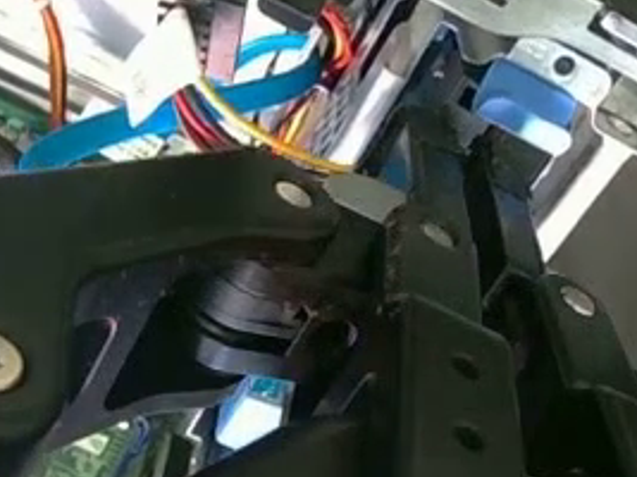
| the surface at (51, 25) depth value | 0.29 m |
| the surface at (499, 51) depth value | 0.15 m |
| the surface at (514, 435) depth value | 0.08 m |
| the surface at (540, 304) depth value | 0.12 m |
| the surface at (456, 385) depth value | 0.09 m |
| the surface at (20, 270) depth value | 0.08 m |
